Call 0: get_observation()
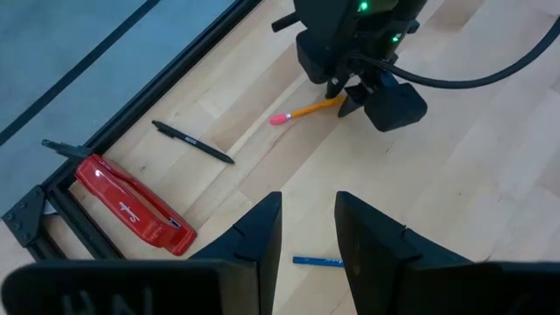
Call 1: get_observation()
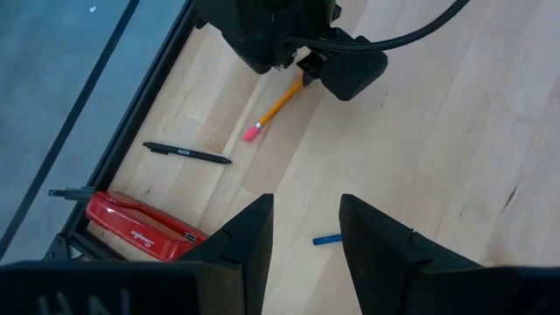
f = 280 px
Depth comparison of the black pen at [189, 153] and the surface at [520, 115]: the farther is the black pen at [189, 153].
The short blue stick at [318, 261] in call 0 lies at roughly 34.3 centimetres from the camera.
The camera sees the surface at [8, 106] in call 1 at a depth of 182.7 centimetres.
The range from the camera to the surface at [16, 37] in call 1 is 192.9 centimetres.
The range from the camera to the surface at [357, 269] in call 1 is 8.7 centimetres.
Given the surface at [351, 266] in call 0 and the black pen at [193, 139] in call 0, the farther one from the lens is the black pen at [193, 139] in call 0.
